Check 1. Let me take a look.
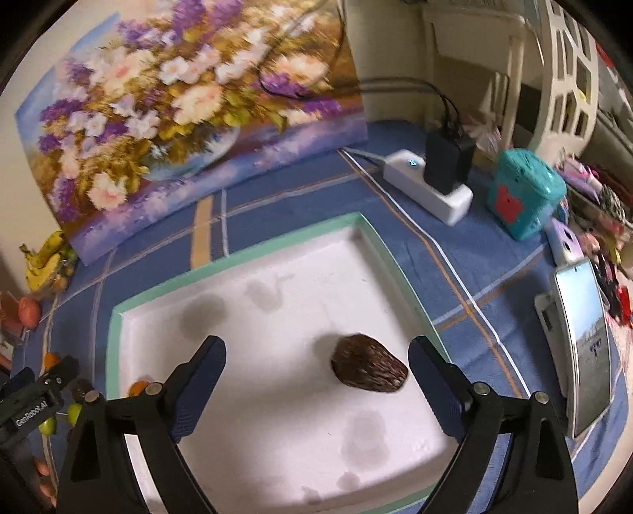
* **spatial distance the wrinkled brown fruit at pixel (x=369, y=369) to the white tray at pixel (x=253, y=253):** 0.14 m
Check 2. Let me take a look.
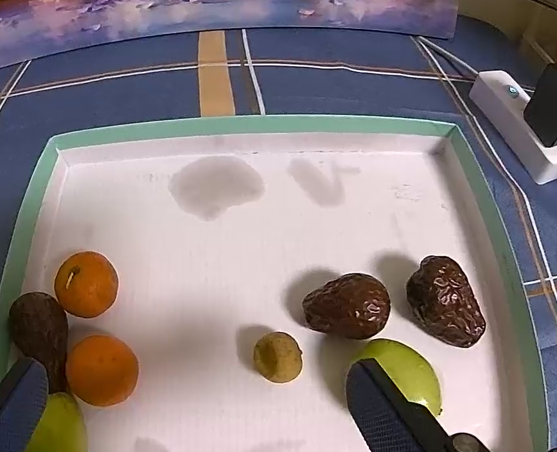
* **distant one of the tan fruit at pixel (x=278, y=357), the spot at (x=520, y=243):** the spot at (x=520, y=243)
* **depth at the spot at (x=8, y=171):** 0.25 m
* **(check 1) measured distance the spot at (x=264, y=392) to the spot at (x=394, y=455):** 0.11 m
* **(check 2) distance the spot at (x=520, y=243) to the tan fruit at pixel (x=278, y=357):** 0.20 m
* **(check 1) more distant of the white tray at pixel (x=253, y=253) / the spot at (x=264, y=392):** the white tray at pixel (x=253, y=253)
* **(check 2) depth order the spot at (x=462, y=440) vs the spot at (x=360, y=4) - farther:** the spot at (x=360, y=4)
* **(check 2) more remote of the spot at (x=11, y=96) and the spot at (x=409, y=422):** the spot at (x=11, y=96)
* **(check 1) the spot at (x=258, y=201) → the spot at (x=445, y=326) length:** 0.26 m
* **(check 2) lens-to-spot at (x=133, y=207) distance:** 0.24 m
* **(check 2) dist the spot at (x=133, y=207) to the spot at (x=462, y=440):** 0.22 m
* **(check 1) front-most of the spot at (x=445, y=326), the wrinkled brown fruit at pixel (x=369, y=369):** the wrinkled brown fruit at pixel (x=369, y=369)
